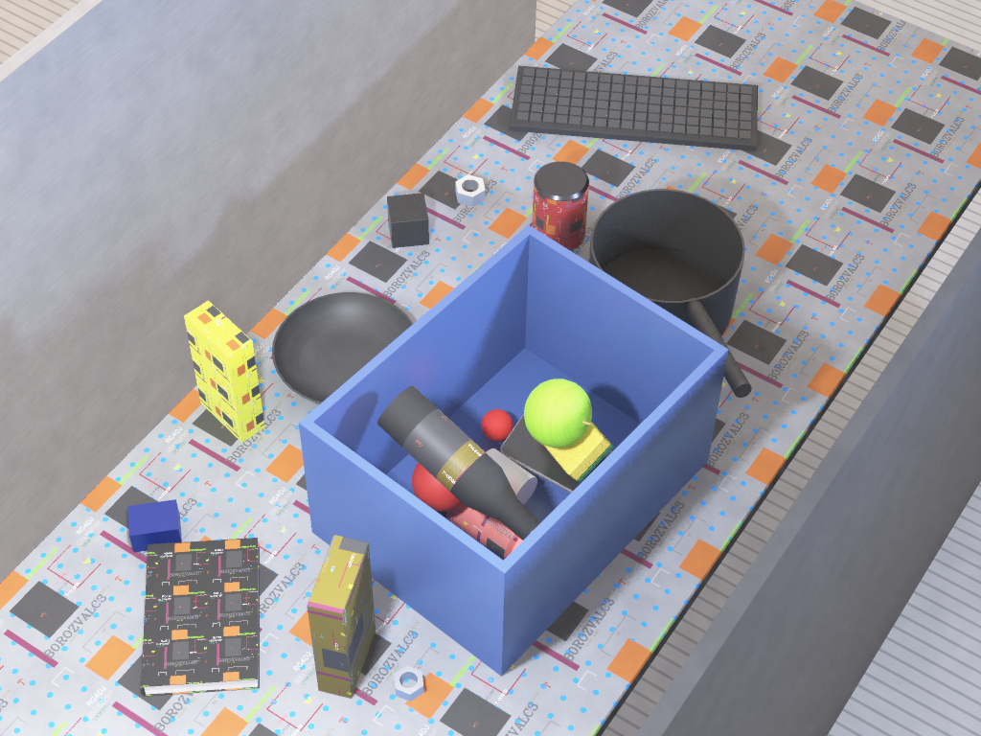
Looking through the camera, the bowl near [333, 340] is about 2.31 m away.
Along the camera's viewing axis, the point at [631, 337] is 2.13 m out.
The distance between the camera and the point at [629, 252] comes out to 2.42 m.
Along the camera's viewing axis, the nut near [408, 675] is 2.00 m out.
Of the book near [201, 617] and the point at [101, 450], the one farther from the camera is the point at [101, 450].
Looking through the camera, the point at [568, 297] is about 2.17 m away.
